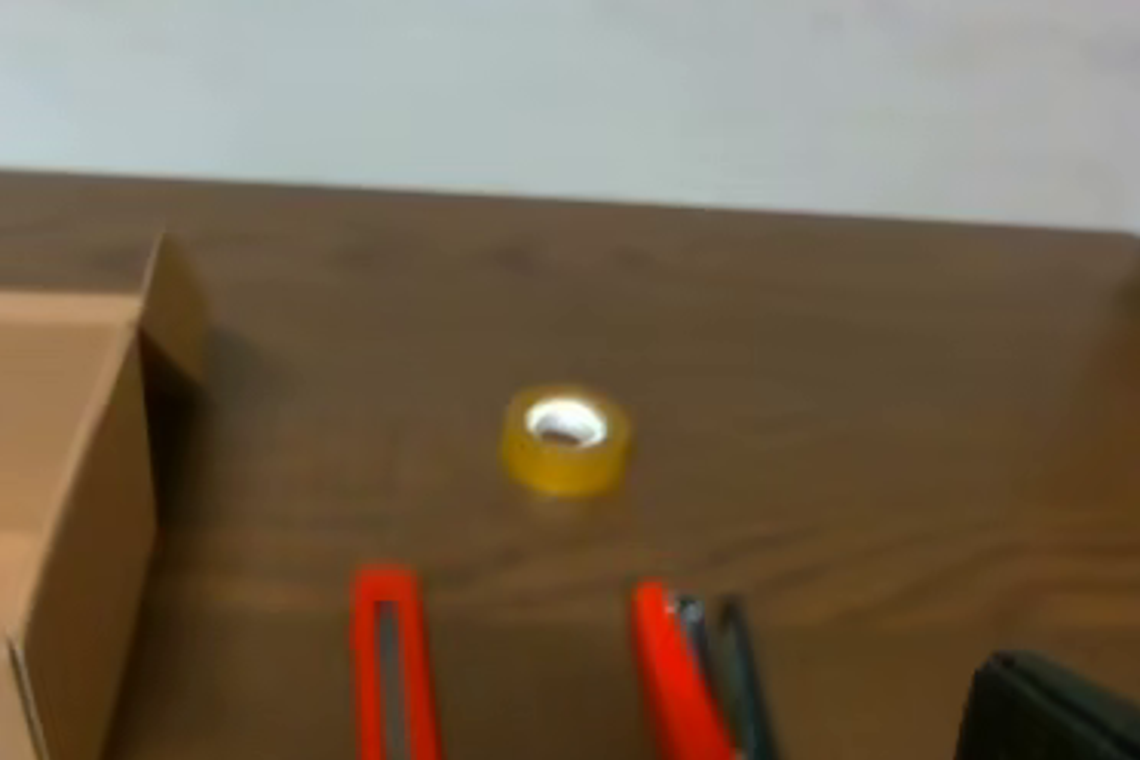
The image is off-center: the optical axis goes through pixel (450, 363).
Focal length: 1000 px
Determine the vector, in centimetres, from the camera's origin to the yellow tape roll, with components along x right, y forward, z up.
(5.2, 45.2, -3.2)
